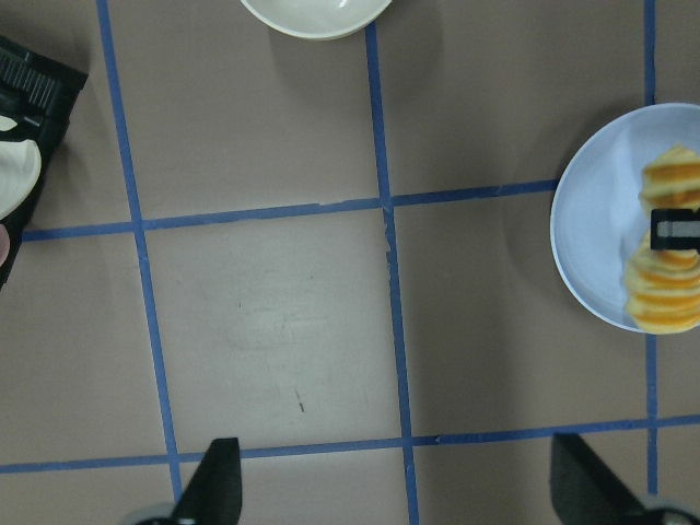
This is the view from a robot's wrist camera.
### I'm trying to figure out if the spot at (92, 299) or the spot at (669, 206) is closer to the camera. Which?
the spot at (669, 206)

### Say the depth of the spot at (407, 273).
around 48.1 cm

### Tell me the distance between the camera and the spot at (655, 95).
around 45.3 cm

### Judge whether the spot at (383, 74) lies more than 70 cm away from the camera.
no

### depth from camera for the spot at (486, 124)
around 46.0 cm

